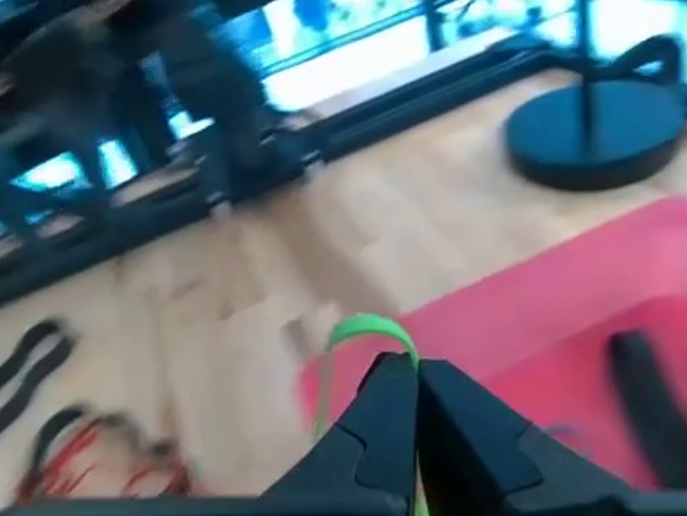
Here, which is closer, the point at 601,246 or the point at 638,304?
the point at 601,246

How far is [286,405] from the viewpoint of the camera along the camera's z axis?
1.242 feet

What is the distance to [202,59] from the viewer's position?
1.778ft

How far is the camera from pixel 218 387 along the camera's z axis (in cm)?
41.1

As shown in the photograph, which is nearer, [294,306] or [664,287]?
[664,287]

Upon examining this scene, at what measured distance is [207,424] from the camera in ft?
1.26

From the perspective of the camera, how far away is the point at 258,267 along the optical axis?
20.38 inches

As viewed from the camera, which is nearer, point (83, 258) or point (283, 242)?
point (283, 242)

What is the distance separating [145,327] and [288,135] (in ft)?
0.86

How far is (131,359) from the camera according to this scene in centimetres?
46.4

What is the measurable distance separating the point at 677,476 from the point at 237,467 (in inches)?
9.46

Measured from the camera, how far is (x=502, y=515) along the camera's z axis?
5.7 centimetres

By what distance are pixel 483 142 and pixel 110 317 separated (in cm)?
39.8

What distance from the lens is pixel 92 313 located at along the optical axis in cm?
53.6

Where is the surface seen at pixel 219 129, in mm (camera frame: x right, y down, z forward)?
(-125, -129, 590)

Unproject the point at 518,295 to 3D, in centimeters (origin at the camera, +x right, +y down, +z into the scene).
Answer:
(10.2, 2.2, 32.9)

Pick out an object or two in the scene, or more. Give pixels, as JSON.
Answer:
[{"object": "green band", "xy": [361, 331]}]

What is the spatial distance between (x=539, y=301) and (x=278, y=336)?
0.20 m
